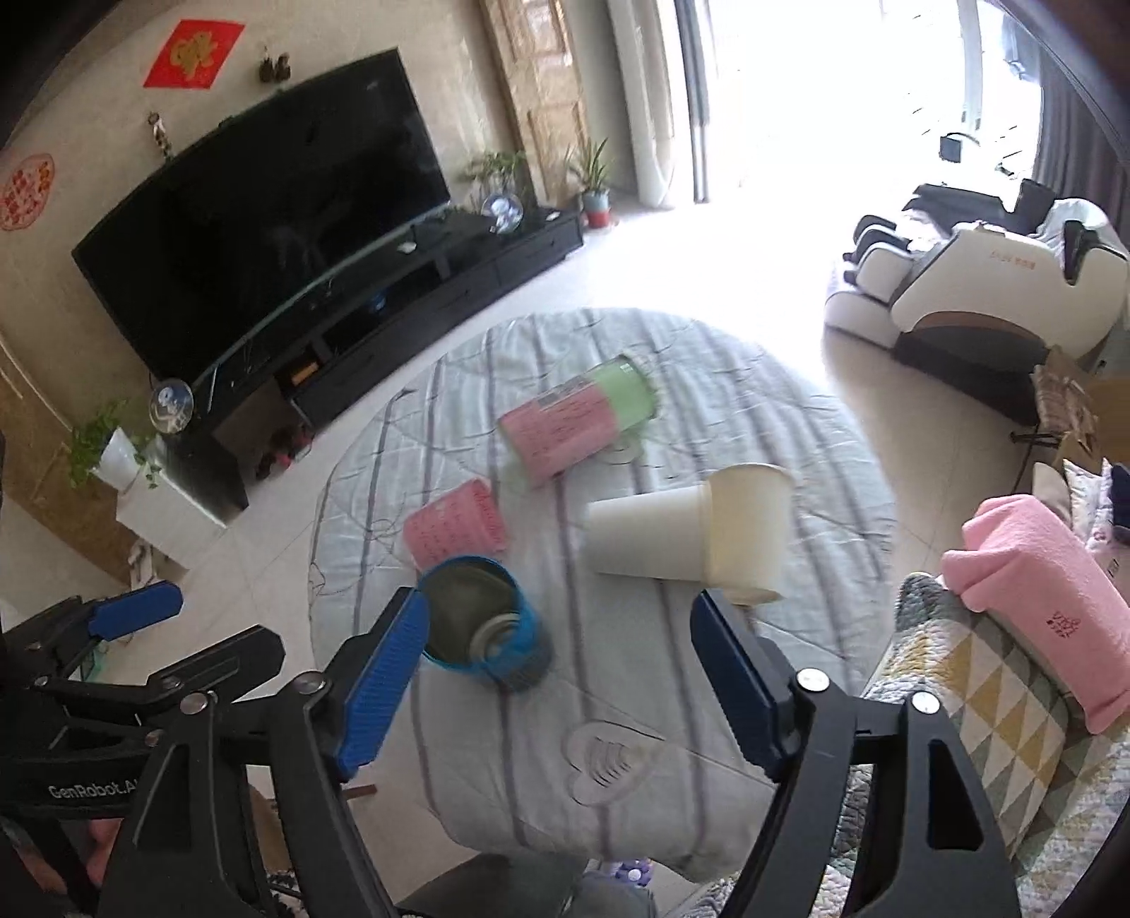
width of the pink label at (558,428): 84 millimetres
the pink cup at (460,521) depth estimate: 313 millimetres
depth at the blue tin cup at (484,633): 226 millimetres
